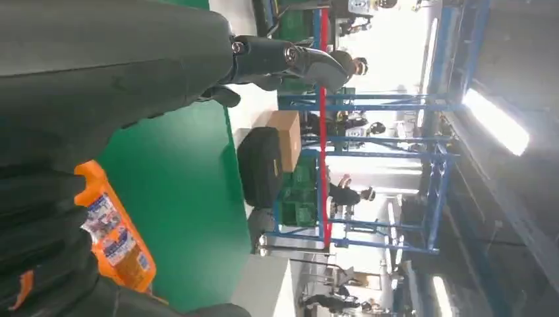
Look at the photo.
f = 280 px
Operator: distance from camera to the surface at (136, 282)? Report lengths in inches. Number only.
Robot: 17.2
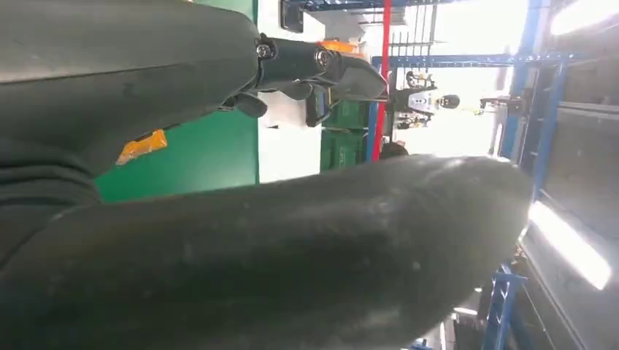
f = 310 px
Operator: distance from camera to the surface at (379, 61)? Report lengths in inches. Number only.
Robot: 89.1
